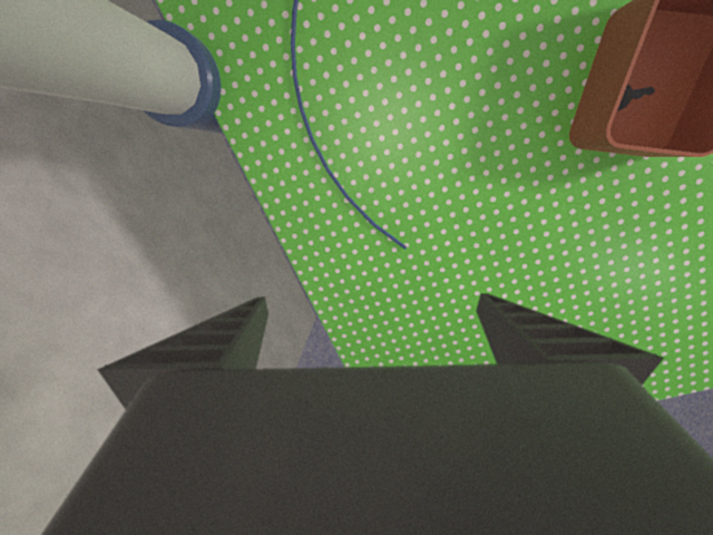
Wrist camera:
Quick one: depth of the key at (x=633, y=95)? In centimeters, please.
Maybe 27.7 cm.
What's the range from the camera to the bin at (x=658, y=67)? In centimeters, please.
Somewhere near 27.1 cm.
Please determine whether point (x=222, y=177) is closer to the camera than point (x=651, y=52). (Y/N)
N
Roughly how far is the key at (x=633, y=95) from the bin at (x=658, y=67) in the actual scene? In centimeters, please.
I'd say 2.8 cm.
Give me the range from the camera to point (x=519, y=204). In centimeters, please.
Close to 32.5 cm.
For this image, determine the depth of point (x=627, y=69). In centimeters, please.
Close to 23.4 cm.
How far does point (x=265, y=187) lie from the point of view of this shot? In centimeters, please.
Its depth is about 33.8 cm.
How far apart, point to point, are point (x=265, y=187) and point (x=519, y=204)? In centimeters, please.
Looks like 28.5 cm.
